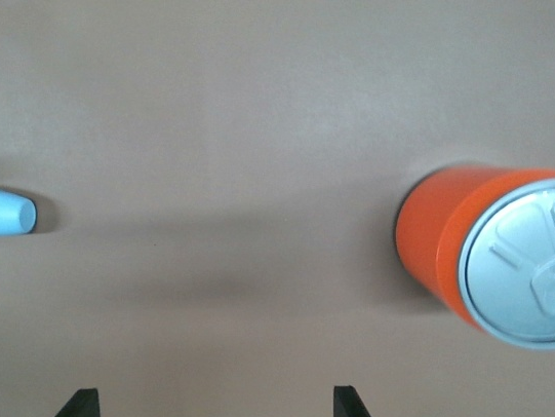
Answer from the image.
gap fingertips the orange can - 32.8 centimeters
